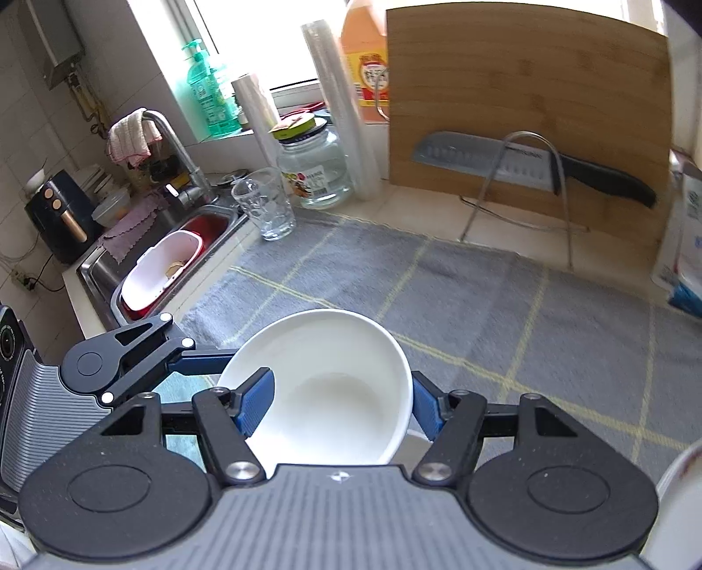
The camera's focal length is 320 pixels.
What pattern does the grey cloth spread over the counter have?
A check of pale yellow lines
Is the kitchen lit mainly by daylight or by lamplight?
Daylight
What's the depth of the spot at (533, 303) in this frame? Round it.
It's roughly 30 cm from the lens.
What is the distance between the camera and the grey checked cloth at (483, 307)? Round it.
Looks like 31 cm.
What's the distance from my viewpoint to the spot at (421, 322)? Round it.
Its depth is about 33 cm.
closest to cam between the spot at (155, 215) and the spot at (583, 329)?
That would be the spot at (583, 329).
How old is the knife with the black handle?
The age of the knife cannot be determined from the photo.
